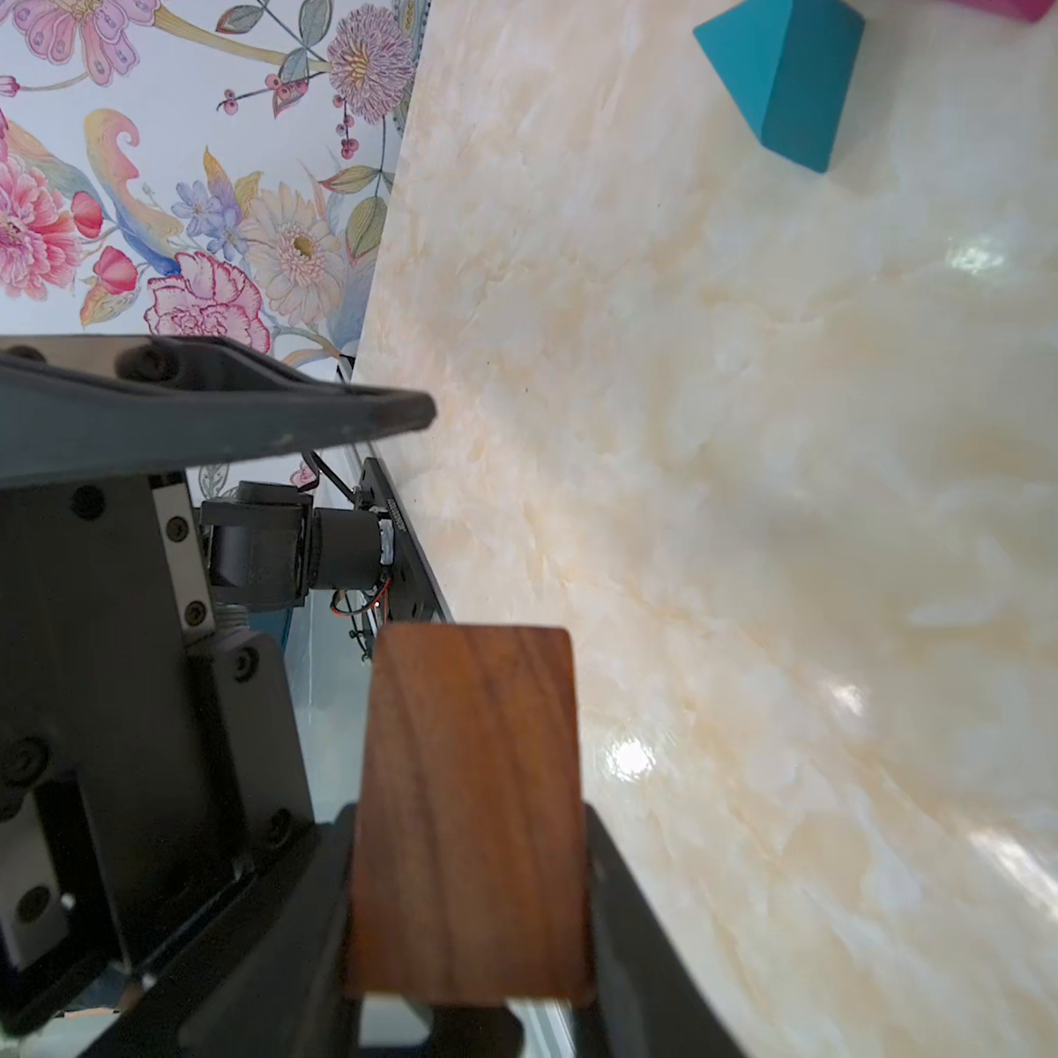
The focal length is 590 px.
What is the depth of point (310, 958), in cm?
6.7
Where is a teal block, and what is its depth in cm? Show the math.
Position in the image: (781, 49)
Edges: (705, 54), (846, 90)
Size in the image = √((846 − 705)² + (90 − 54)²) = 146 px
True size ≈ 4.2 cm
Distance = focal length × true size / size in the image = 590 × 4.2 / 146 = 17.0 cm
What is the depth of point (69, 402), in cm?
7.0
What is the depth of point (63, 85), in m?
0.517
